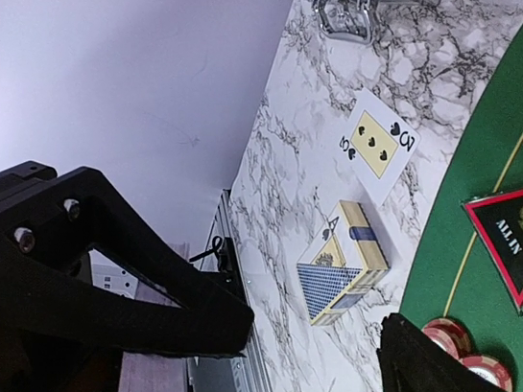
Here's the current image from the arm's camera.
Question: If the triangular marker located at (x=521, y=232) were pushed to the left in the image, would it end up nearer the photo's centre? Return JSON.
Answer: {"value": "yes"}

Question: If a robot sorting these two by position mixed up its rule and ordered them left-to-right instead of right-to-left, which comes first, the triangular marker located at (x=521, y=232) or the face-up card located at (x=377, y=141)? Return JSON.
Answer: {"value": "the face-up card"}

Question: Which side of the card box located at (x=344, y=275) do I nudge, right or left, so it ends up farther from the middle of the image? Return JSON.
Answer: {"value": "left"}

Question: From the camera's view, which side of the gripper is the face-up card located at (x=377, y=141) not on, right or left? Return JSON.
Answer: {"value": "left"}

